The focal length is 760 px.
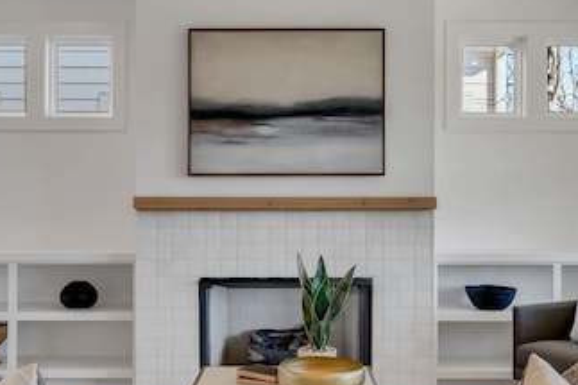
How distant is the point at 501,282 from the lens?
4789mm

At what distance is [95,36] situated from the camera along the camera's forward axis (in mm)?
4907

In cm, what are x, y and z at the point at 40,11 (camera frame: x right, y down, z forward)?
(-160, -117, 490)

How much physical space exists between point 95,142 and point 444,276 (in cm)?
239

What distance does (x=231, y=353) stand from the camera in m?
4.54

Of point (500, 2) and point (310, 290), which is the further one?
point (500, 2)

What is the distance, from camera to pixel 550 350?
12.1ft

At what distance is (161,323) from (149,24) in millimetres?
1707

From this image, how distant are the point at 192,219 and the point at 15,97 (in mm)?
1569

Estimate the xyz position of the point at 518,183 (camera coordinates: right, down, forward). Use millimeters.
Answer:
(1480, -58, 4901)

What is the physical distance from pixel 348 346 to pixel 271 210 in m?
0.94

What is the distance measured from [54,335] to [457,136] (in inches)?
113

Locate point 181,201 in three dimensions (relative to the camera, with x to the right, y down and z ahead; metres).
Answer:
(-0.60, 0.05, 4.29)

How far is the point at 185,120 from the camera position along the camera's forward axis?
4376 millimetres

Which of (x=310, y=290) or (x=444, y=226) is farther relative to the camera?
(x=444, y=226)

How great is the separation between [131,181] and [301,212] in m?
1.24

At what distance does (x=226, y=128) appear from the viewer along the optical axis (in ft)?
14.3

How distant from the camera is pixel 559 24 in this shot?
488 cm

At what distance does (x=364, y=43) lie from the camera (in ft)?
14.2

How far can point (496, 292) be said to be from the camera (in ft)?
14.6
